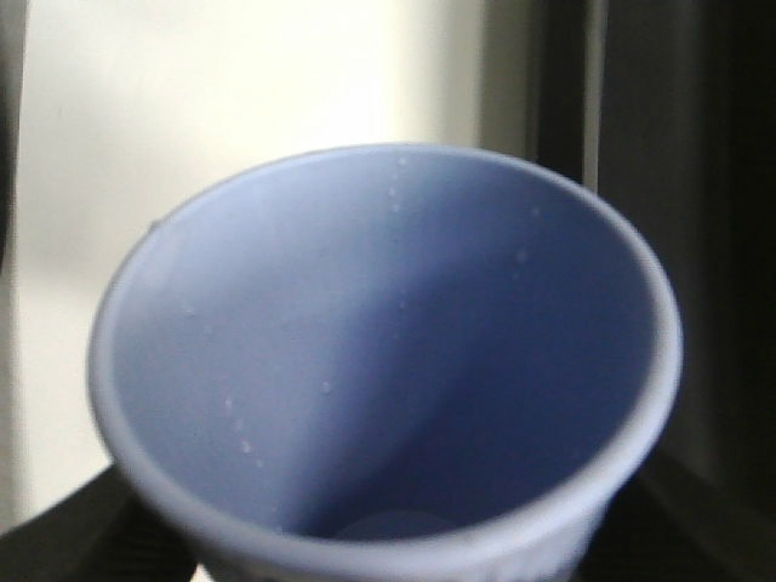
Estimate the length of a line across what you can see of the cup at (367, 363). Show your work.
Actual span ~ 8.3 cm
Edges: (87, 363), (680, 363)
Span in the image = 680 - 87 = 593 px
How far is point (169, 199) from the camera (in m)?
0.38
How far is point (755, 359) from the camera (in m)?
0.30
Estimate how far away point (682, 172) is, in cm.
30.9
